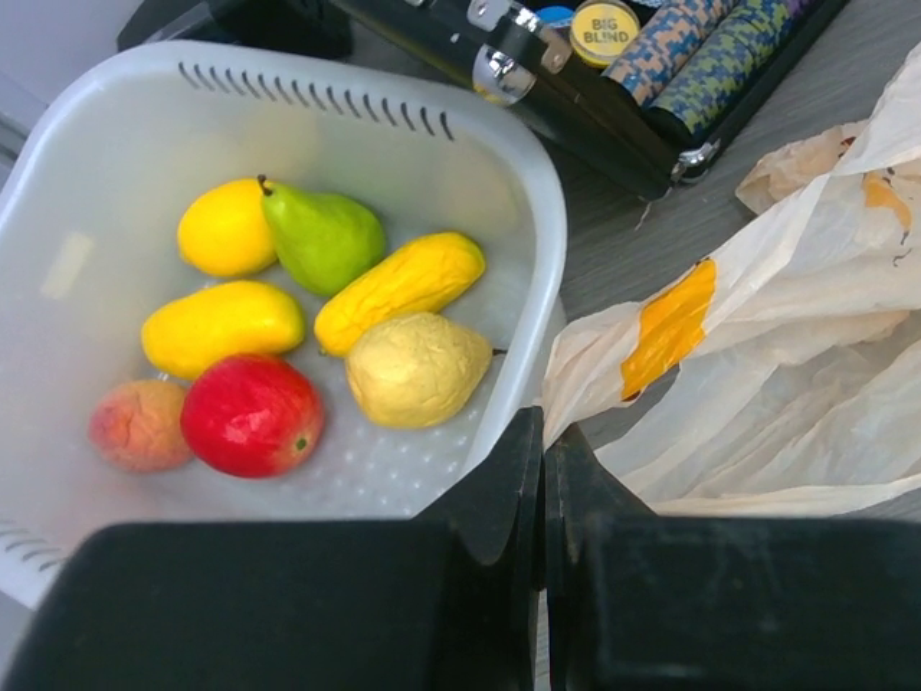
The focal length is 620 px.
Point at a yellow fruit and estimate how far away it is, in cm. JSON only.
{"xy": [236, 317], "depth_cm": 41.0}
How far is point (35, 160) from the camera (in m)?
0.365
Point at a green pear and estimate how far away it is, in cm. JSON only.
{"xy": [330, 238], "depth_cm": 39.8}
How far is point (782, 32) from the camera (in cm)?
40.4
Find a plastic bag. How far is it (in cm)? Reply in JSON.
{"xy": [897, 346], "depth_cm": 25.8}
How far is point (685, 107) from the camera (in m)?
0.391
